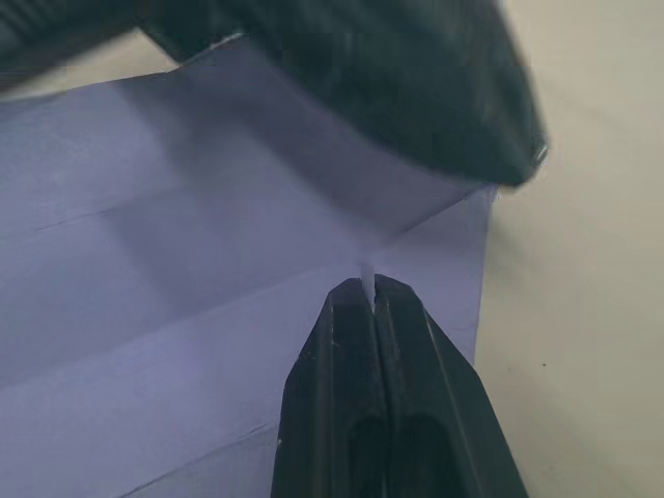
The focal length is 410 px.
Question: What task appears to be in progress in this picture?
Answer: Possibly folding or unfolding a sheet.

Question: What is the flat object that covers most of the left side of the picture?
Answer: It is a thin, pale purple sheet with crease lines.

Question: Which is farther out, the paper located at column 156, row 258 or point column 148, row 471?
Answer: paper located at column 156, row 258

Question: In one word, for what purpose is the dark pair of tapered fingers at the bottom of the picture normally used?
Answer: Gripping

